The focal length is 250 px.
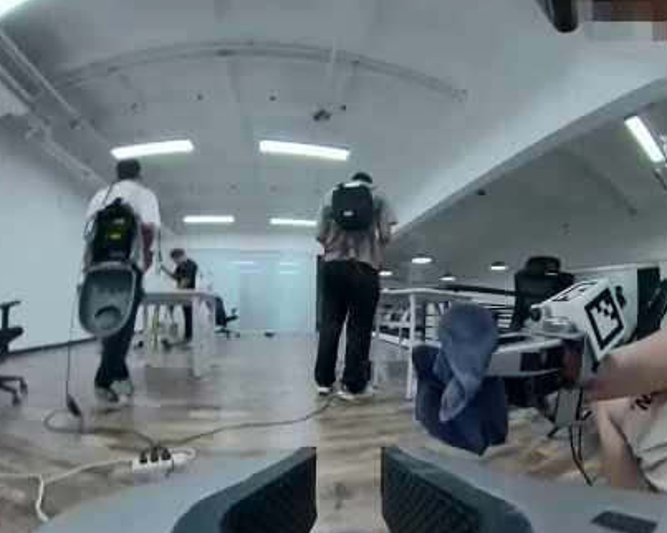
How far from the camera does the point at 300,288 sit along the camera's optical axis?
508.5cm

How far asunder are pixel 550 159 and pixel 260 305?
524.0 cm

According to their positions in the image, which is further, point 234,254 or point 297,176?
point 234,254

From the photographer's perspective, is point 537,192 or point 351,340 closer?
point 351,340

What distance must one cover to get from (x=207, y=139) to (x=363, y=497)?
4.334 metres

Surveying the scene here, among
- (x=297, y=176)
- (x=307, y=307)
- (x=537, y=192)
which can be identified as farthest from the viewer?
(x=307, y=307)

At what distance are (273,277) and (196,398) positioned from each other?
3.834 meters

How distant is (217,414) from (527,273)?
2.208m

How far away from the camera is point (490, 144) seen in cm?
221.9

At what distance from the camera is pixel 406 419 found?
3.817ft

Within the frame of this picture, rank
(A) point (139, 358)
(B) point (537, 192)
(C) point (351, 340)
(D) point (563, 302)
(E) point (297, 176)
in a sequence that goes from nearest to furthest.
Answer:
(D) point (563, 302) < (C) point (351, 340) < (A) point (139, 358) < (B) point (537, 192) < (E) point (297, 176)

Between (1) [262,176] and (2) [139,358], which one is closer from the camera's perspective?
(2) [139,358]

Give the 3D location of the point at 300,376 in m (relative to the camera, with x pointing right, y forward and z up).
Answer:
(-0.299, 2.011, -0.943)

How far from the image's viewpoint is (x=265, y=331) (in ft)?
15.638

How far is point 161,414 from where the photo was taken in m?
1.075

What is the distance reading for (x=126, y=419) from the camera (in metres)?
0.948

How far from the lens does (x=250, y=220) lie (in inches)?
217.05

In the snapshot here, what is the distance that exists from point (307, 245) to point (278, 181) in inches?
59.09

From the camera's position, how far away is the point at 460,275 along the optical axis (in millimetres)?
5064

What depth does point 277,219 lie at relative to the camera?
212.06 inches

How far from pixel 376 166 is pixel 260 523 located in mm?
4183

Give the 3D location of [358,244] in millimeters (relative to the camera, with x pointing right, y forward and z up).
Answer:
(163, 1674, 150)

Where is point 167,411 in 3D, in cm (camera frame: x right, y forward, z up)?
(-97.0, 112.9, -77.3)
